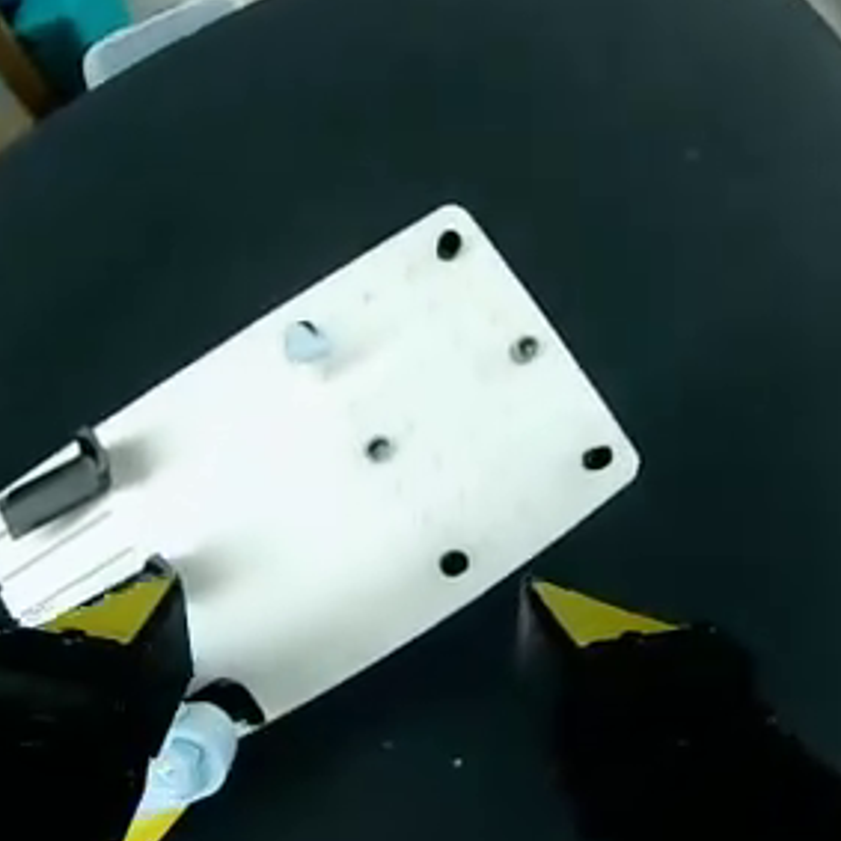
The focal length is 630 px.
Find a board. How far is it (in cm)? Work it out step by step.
Location: (343, 471)
Endpoints: (208, 353), (397, 649)
Apparent size = √((397 - 208)² + (649 - 353)²) = 351 px
Actual size ≈ 16.0 cm
Distance from the camera = focal length · actual size / apparent size = 630 · 16.0 / 351 = 28.7 cm
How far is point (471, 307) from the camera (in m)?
0.289
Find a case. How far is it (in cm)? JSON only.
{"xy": [188, 750], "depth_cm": 14.1}
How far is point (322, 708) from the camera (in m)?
0.257
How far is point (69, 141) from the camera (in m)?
0.326
